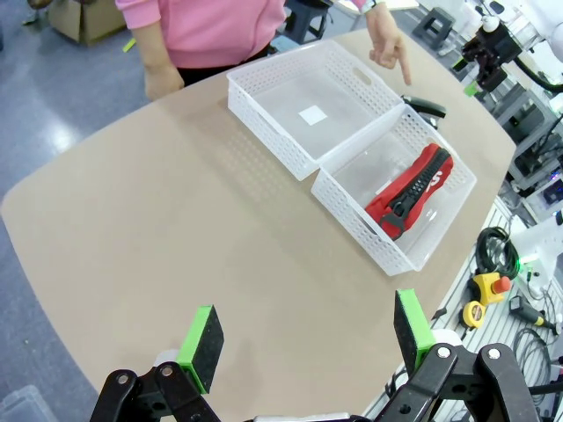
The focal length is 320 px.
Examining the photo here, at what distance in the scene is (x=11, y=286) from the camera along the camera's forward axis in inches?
41.34

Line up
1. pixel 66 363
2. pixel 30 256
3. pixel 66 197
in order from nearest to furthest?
pixel 30 256 < pixel 66 197 < pixel 66 363

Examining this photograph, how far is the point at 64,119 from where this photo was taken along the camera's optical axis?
4.703ft

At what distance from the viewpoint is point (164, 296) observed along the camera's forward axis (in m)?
0.389

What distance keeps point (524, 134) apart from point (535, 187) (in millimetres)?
462

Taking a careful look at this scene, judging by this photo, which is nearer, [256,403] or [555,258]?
[256,403]

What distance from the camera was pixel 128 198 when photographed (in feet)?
1.410

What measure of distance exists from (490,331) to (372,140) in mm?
583

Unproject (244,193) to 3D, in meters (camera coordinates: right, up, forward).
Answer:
(-0.057, 0.034, 0.486)

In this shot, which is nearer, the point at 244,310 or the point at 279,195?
the point at 244,310

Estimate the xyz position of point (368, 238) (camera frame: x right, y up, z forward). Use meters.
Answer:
(0.131, -0.034, 0.474)

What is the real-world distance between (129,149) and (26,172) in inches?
53.28

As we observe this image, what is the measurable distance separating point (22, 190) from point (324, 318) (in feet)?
1.657

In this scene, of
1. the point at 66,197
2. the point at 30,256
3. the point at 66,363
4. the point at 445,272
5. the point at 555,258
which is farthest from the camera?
the point at 66,363

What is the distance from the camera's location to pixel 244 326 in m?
0.402

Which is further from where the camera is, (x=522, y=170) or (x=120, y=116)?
(x=522, y=170)

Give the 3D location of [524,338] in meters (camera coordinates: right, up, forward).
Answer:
(0.702, -0.356, 0.683)

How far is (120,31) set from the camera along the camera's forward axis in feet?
5.905

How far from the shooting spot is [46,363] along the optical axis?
0.979 metres

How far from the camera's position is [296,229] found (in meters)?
0.485

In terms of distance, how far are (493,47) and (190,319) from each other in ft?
2.311

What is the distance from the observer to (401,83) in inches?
29.58

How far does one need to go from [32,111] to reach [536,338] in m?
2.559
